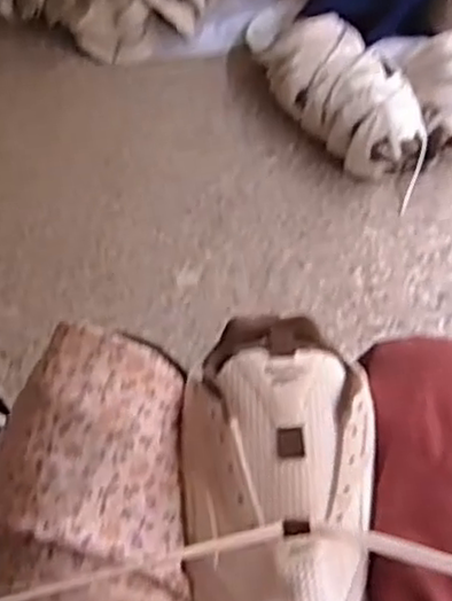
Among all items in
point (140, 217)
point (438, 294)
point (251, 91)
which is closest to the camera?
point (438, 294)

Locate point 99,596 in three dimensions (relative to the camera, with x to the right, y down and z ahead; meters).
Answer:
(-0.069, 0.159, 0.434)

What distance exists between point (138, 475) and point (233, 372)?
3.26 inches

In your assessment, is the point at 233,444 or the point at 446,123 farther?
the point at 446,123

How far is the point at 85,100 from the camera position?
4.479ft

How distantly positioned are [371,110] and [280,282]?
28.4 centimetres

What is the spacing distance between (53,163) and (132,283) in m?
0.297

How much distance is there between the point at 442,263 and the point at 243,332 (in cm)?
64.6

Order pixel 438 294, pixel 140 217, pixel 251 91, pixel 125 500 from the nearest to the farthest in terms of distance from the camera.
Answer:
pixel 125 500
pixel 438 294
pixel 140 217
pixel 251 91

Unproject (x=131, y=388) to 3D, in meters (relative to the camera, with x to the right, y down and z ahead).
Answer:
(-0.060, 0.054, 0.496)

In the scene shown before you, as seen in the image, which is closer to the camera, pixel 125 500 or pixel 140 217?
pixel 125 500

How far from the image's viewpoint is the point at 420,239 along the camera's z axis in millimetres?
1120

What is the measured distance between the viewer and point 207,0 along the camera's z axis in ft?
4.691

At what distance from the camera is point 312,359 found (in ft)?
1.576

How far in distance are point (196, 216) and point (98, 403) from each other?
0.722 meters

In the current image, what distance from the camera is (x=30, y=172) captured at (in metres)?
1.248

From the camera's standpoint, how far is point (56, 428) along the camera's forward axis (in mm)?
482

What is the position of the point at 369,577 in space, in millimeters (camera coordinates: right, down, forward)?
(84, 160, 463)

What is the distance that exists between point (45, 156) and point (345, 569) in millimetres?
982

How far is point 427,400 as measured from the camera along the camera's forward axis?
497mm

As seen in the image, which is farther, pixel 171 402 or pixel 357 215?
pixel 357 215

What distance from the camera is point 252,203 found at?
1.194 m

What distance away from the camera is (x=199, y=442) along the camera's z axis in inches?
18.63
